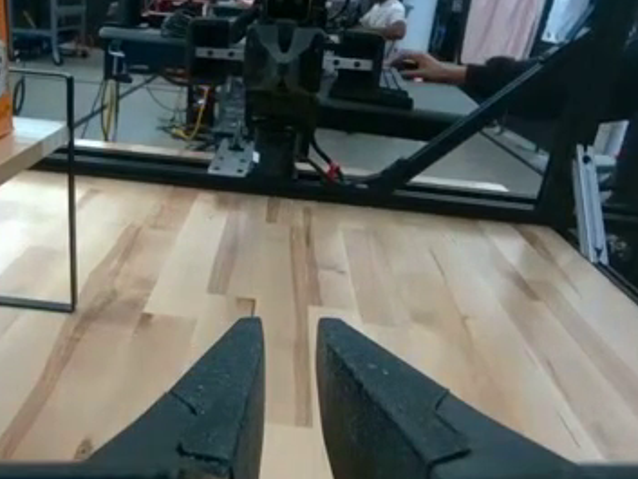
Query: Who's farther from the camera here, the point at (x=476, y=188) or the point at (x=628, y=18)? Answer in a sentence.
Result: From the camera's viewpoint, the farther of the point at (x=476, y=188) and the point at (x=628, y=18) is the point at (x=476, y=188).
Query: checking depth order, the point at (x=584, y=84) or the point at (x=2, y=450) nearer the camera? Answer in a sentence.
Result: Of the point at (x=584, y=84) and the point at (x=2, y=450), the one in front from the camera's view is the point at (x=2, y=450).
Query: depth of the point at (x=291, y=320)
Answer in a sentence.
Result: In this image, the depth of the point at (x=291, y=320) is roughly 47.3 centimeters.
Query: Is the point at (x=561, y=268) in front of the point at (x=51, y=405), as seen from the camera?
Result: Nope
